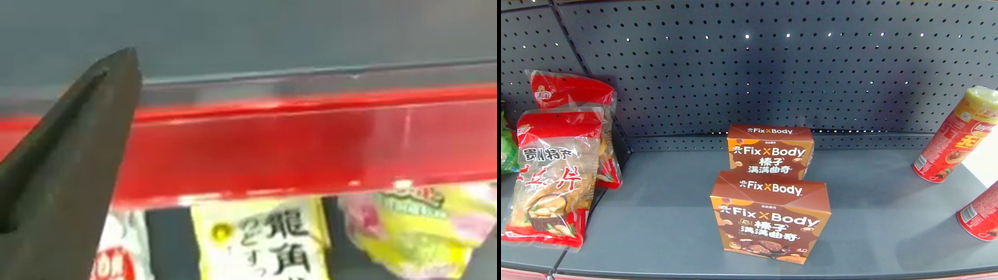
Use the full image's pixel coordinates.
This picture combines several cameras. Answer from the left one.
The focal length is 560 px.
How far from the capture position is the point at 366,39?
0.213m

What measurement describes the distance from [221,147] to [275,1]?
0.223ft

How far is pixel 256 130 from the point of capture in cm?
20.7

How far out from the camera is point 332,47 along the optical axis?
0.213m

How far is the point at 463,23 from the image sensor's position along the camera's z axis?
0.694 feet

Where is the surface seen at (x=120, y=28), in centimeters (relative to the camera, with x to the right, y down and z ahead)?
(-5.2, -4.6, 23.4)

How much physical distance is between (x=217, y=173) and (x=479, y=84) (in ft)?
0.337

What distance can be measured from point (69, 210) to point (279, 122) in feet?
0.390

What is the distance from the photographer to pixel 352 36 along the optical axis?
215 mm

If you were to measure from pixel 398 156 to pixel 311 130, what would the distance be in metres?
0.035

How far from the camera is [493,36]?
206 millimetres

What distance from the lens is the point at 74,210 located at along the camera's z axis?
9.6cm

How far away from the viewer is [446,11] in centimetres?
21.6

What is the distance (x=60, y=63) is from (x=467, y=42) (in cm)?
15.9

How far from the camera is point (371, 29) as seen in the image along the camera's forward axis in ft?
0.707

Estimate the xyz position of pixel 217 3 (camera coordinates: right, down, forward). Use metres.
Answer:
(-0.013, -0.057, 0.235)

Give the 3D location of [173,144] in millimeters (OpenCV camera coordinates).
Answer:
(-27, 1, 211)

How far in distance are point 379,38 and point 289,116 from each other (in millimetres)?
49
